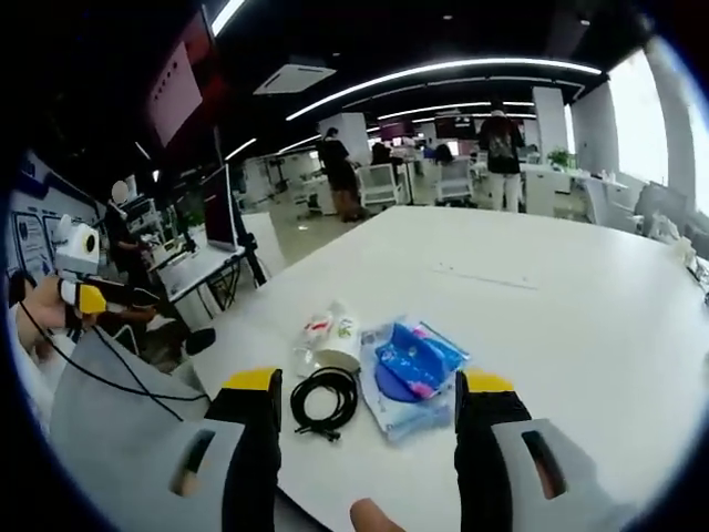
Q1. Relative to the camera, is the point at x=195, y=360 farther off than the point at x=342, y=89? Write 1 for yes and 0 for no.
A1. 0

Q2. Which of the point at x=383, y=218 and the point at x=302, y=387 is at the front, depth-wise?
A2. The point at x=302, y=387.

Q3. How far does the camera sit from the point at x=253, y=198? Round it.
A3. 205 in.

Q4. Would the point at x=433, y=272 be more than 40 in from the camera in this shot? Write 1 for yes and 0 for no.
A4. 0

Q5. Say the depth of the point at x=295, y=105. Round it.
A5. 169 in.

